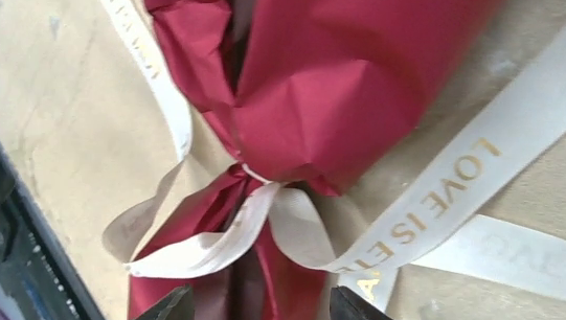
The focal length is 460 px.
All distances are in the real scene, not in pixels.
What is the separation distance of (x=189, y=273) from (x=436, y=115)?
0.121 m

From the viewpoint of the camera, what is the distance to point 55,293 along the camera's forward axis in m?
0.441

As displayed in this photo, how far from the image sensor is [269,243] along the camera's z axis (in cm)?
19.6

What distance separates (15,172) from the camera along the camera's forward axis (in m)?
0.464

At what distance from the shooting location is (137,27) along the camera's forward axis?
294mm

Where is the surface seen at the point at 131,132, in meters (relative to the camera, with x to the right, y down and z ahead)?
(-0.107, -0.019, 0.319)

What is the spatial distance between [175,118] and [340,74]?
0.161 meters

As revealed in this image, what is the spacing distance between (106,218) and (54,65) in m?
0.133

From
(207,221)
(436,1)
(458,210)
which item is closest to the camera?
(436,1)

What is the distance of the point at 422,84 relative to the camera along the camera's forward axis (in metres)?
0.150

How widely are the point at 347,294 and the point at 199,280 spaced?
3.96 inches

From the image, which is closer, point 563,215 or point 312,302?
point 563,215

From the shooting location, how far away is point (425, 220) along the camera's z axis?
7.61 inches

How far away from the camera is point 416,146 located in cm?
19.1

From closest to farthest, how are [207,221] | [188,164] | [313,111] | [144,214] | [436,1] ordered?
[436,1]
[313,111]
[207,221]
[144,214]
[188,164]

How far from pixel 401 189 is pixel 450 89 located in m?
0.046

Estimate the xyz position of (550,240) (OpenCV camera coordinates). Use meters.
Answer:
(0.097, 0.029, 0.165)

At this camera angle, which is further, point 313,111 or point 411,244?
point 411,244

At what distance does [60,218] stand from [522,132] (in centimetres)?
39.0

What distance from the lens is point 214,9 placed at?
174 millimetres

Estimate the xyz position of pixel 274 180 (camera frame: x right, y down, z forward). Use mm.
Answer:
(-4, 9, 188)

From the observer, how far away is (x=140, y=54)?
0.297 metres
